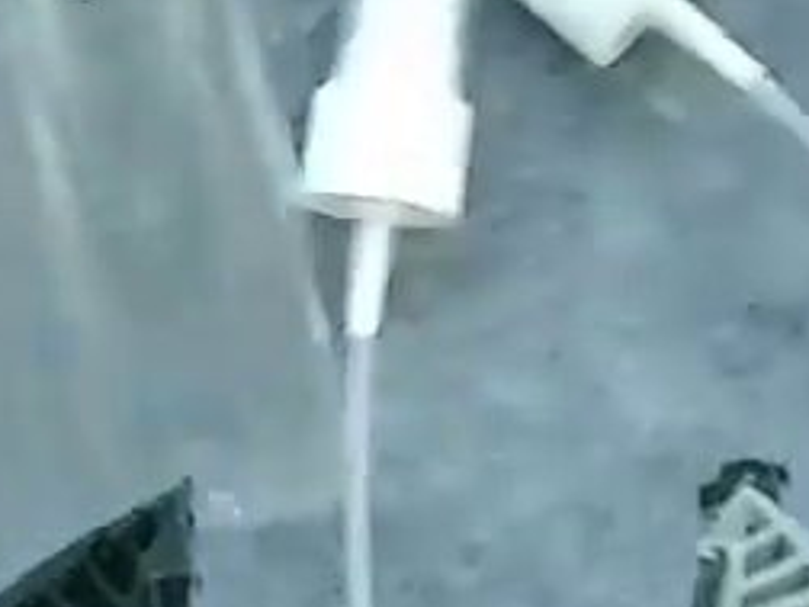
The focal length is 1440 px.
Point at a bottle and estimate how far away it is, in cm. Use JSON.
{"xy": [152, 126], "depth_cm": 22.3}
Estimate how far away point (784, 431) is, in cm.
20.4
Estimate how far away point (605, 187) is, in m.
0.210
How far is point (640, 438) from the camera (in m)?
0.208
